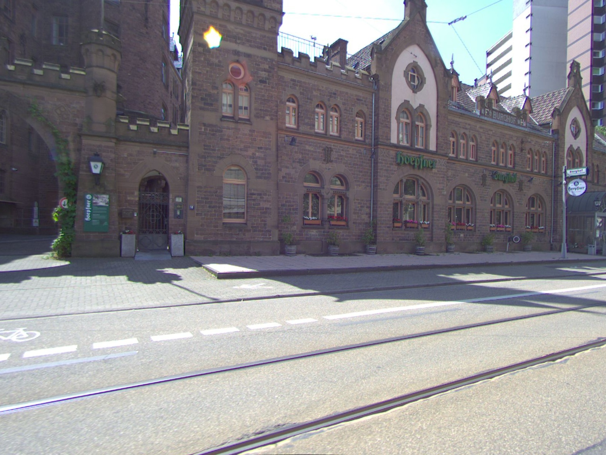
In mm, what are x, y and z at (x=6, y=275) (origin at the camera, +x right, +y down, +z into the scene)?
(-7359, 1131, 9271)

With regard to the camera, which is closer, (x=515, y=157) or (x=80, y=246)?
(x=80, y=246)

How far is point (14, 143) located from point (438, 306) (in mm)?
27410

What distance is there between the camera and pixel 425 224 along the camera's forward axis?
20.5 metres

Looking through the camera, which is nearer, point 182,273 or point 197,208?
point 182,273

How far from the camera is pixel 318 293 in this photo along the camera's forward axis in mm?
8953

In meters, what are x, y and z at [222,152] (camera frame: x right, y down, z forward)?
(-3.18, -2.82, 14.67)

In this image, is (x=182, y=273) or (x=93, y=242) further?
(x=93, y=242)

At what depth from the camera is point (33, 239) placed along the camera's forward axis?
16.2m

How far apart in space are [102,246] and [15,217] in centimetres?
1608

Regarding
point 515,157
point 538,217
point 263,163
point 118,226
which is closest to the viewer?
point 118,226

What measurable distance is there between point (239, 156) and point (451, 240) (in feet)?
42.5

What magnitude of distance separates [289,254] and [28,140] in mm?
22386

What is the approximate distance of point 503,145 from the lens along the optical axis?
2461 centimetres

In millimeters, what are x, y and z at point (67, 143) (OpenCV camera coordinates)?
(-8130, -2797, 12903)

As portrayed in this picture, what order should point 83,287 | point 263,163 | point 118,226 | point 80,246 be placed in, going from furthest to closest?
point 263,163, point 118,226, point 80,246, point 83,287

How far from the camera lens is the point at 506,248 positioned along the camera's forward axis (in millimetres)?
23774

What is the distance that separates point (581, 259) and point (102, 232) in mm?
24140

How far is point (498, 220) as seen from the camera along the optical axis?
974 inches

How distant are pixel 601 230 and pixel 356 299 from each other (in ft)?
94.0

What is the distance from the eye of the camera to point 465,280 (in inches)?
477

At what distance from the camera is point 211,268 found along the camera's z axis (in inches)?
426

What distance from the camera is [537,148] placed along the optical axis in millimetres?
26529
